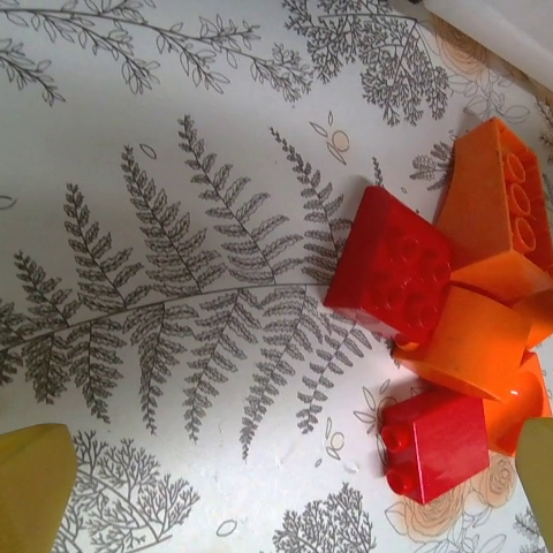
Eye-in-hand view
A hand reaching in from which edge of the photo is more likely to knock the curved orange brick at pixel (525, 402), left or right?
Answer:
Right
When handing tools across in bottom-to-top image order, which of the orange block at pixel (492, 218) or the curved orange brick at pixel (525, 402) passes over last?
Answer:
The orange block
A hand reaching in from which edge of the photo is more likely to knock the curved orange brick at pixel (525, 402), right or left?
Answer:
Right
